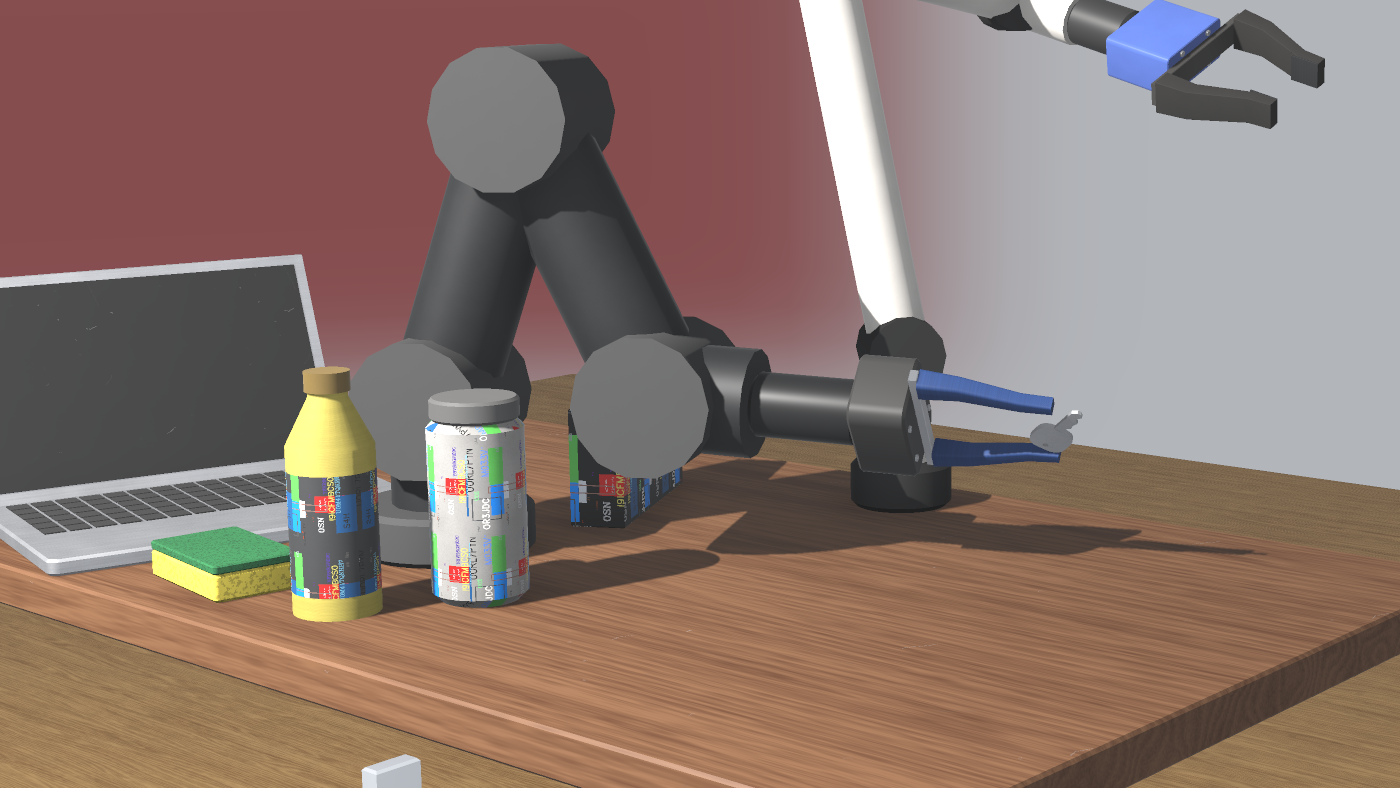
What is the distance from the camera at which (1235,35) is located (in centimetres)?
178.0

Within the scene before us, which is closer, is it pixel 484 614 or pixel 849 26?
pixel 484 614

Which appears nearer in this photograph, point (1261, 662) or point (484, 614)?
point (1261, 662)

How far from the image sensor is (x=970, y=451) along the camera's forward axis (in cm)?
152.6

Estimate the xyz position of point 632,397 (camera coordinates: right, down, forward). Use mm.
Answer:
(-46, 2, 1520)

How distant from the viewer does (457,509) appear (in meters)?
1.441

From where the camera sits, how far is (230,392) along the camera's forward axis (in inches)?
72.65

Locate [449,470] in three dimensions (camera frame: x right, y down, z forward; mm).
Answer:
(-161, 49, 1439)

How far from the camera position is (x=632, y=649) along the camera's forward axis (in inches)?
53.38

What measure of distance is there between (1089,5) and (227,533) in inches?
31.69

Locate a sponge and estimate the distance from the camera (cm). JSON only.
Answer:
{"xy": [223, 563], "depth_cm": 148.3}

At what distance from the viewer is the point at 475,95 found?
1498mm

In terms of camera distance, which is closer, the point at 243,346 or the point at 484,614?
the point at 484,614

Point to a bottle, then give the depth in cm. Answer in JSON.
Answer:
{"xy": [332, 504], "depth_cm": 141.7}

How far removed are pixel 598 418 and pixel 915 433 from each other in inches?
8.52

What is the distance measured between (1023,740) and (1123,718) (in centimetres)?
6.8

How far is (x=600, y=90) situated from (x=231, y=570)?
41.7 centimetres

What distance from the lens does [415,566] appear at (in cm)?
156.0

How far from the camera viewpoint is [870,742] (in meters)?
1.177
